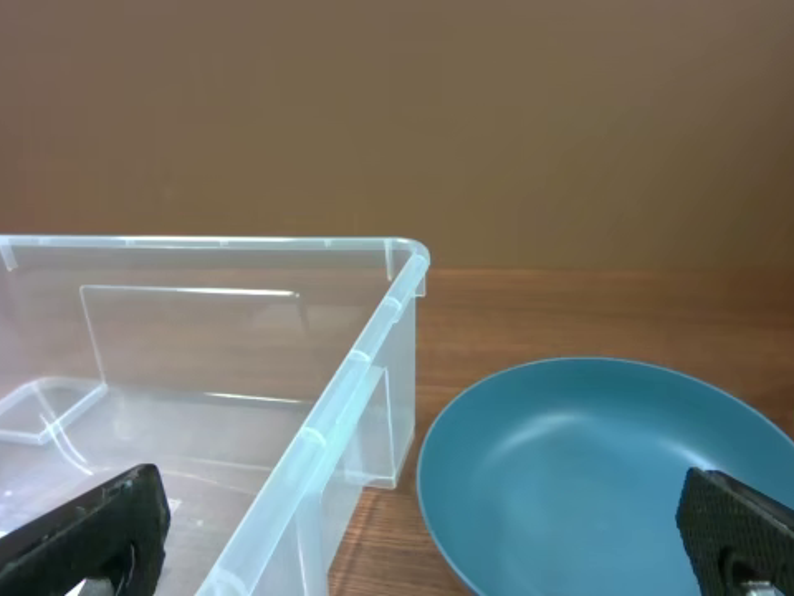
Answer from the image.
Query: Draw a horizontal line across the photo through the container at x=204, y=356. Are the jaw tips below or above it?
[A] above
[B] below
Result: B
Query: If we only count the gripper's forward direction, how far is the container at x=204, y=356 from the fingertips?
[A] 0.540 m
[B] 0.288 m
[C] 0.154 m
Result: B
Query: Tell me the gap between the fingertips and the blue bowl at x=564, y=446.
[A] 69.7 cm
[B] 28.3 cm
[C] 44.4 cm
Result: B
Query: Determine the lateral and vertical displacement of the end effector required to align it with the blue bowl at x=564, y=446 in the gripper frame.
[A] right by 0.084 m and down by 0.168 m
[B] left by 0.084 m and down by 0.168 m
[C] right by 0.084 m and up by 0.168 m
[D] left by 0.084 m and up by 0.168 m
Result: A
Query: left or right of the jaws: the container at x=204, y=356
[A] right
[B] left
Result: B
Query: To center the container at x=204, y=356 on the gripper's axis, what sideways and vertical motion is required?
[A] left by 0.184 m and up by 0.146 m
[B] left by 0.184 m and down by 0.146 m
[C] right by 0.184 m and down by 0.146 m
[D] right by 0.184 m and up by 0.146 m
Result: B
